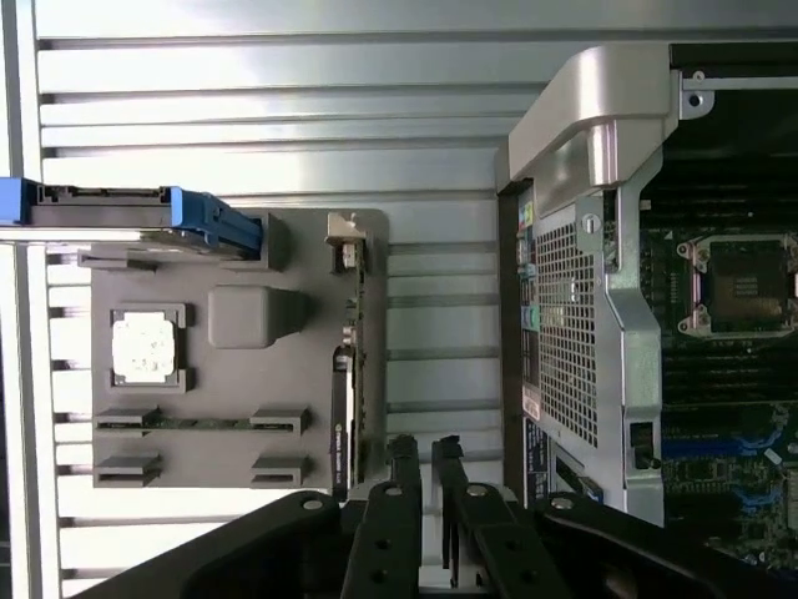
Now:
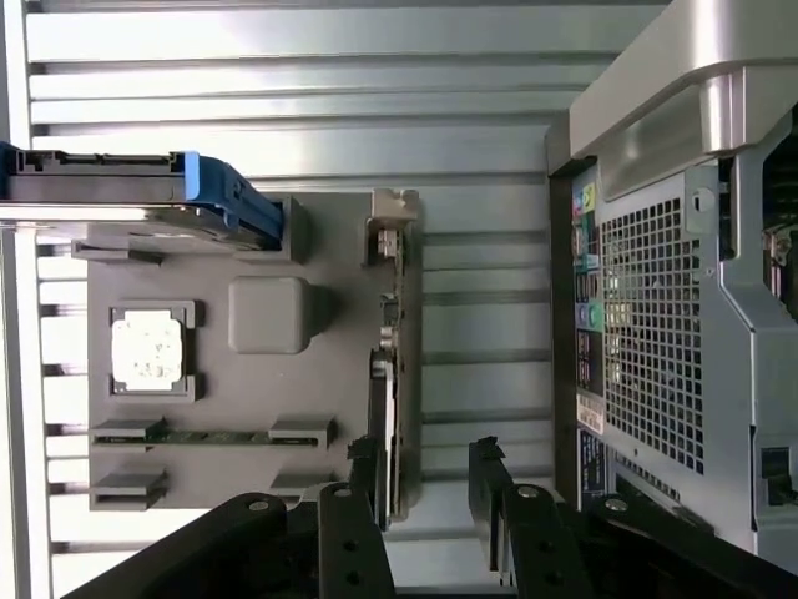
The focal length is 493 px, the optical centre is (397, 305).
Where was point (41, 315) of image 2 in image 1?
[50, 316]
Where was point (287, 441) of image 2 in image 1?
[266, 426]
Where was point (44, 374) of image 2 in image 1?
[53, 369]
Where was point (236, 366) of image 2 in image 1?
[222, 361]
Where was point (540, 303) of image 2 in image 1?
[492, 306]
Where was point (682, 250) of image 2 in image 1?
[584, 263]
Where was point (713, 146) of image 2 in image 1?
[597, 181]
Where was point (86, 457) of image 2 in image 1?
[90, 442]
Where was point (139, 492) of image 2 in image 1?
[136, 471]
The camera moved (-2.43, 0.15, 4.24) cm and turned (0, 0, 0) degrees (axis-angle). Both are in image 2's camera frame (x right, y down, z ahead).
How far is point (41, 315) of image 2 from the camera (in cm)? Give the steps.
Same point in image 1: (50, 316)
Lens distortion: small
Without the rotation = (50, 316) rotated by (0, 0, 0) degrees = (50, 316)
Shift in x = 50 - 41 = 9 px, too small to triangulate
Depth by eye ≈ 32.7 cm
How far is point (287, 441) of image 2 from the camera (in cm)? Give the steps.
Same point in image 1: (266, 426)
Lens distortion: small
Without the rotation = (266, 426) rotated by (0, 0, 0) degrees = (266, 426)
Shift in x = 266 - 287 = -21 px
Pixels from centre = 266 - 397 = -131 px
Depth = (focal length * move right - pixels from centre * move ahead) / shift = (493 * (-2.43) - (-131) * 4.24) / (-21) = (-1197.99 - (-555.44)) / (-21) = -642.55 / (-21) = 30.6 cm
